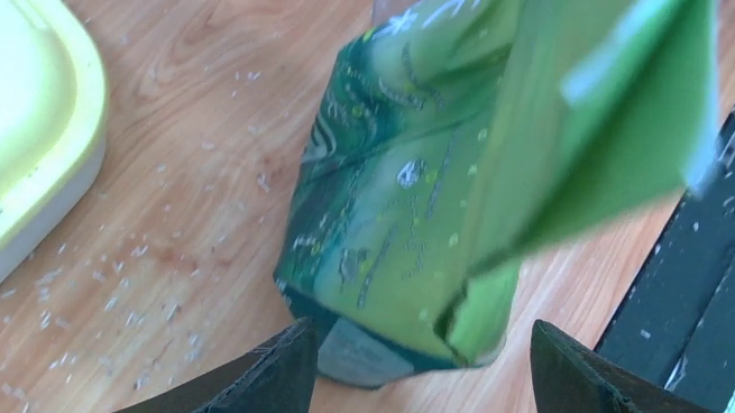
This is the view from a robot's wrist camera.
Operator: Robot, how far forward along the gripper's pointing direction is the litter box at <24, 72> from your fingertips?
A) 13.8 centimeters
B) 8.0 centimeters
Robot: A
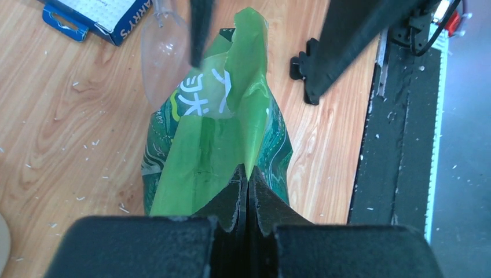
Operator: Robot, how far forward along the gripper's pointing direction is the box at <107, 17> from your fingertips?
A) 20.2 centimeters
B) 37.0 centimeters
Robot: A
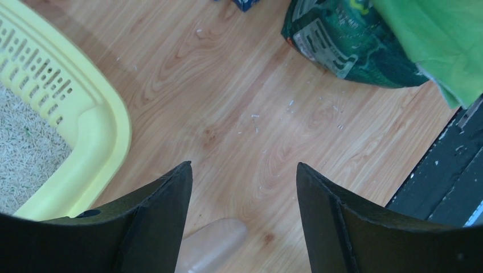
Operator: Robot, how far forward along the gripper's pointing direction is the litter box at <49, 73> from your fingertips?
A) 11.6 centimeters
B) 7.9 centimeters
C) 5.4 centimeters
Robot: A
